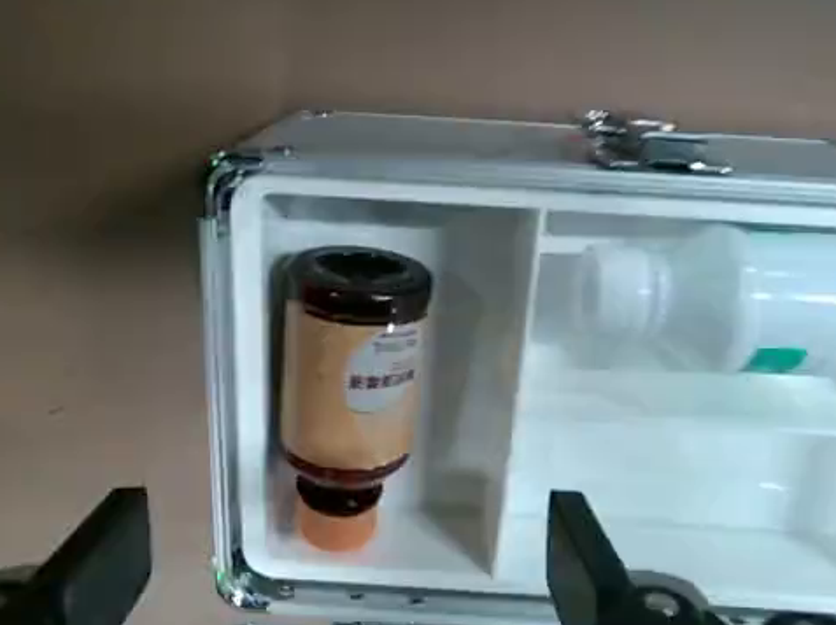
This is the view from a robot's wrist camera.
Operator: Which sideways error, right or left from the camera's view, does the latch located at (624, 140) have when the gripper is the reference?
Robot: right
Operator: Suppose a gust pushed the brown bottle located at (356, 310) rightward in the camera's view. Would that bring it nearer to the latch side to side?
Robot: yes
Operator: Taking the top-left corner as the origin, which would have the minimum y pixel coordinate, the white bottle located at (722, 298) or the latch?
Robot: the latch
